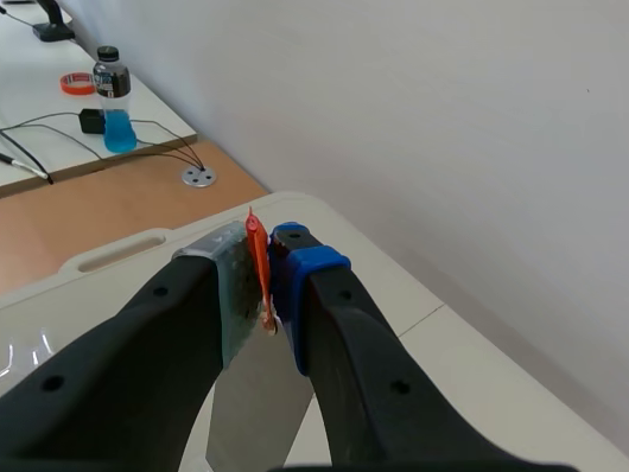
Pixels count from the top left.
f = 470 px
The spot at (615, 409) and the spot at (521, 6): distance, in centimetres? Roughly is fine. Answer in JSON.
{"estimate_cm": 49}

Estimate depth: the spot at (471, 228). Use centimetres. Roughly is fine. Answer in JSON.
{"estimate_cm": 64}

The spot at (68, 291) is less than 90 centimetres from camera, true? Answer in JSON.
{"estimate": true}

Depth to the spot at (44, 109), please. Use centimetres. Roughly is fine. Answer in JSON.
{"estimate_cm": 108}

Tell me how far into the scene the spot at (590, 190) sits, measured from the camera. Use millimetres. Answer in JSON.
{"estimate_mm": 502}

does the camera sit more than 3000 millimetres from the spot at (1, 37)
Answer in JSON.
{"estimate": false}

